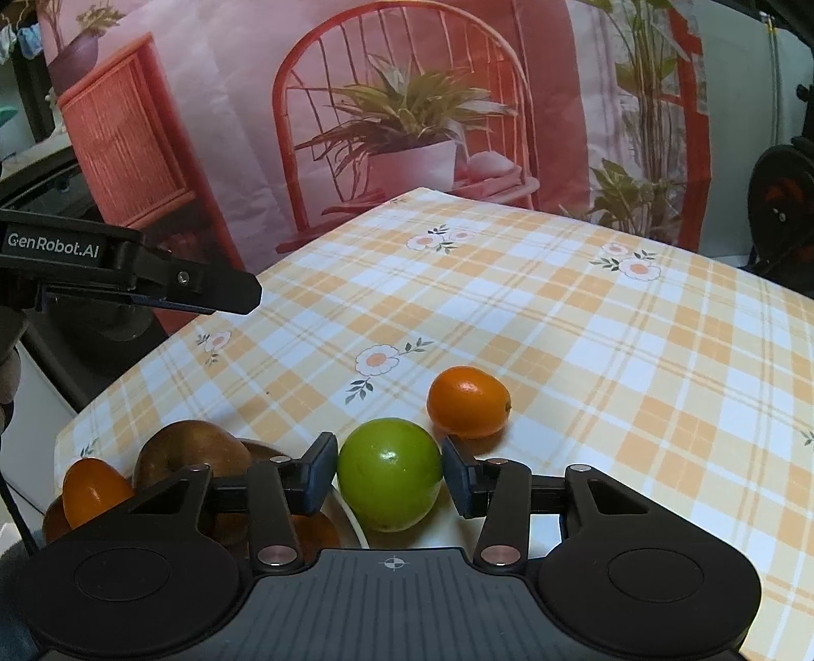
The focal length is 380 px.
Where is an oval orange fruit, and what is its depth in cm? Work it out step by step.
Location: (468, 402)
Edges: (428, 391), (508, 415)
Apparent size = sqrt((508 - 428)**2 + (415 - 391)**2) = 84 px
True size ~ 4.0 cm
Depth = focal length * true size / apparent size = 380 * 4.0 / 84 = 18.1 cm
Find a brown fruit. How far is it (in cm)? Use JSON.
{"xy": [191, 449], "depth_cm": 14.5}
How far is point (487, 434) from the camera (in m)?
0.175
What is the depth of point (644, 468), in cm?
14.5
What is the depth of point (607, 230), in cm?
32.5
